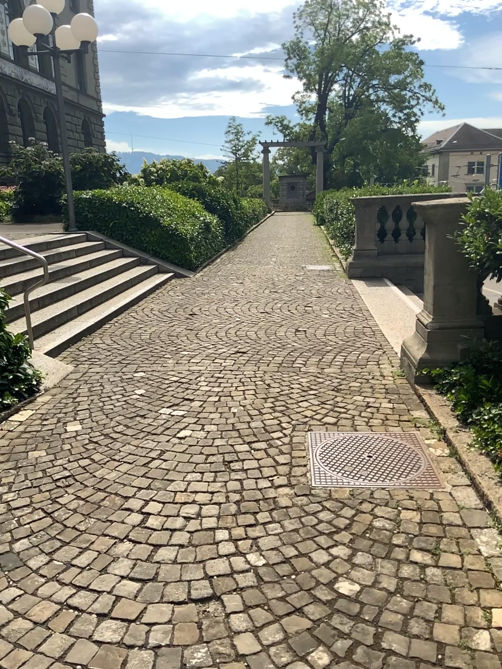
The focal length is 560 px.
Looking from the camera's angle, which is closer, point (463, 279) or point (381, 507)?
point (381, 507)

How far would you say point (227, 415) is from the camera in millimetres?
3793

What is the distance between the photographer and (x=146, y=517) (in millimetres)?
2629

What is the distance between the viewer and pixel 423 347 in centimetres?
441

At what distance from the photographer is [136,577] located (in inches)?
87.0

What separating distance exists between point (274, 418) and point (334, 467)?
0.74 metres

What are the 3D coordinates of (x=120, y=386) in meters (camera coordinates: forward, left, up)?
(4.55, 1.06, -0.49)

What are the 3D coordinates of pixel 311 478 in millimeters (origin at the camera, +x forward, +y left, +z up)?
(2957, -326, -804)

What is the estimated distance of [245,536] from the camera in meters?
2.49

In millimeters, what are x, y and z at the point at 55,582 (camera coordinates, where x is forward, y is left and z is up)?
(2197, 771, -1011)

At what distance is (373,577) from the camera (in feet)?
7.24

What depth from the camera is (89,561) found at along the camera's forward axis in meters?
2.31

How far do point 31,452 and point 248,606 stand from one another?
6.17 feet

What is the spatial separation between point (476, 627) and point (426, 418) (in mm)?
1918

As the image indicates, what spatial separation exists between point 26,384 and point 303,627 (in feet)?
10.2

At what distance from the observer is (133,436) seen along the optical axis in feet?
11.6

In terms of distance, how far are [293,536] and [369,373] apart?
2256 millimetres

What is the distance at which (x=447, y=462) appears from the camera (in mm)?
3111

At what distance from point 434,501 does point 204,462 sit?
1.25 meters
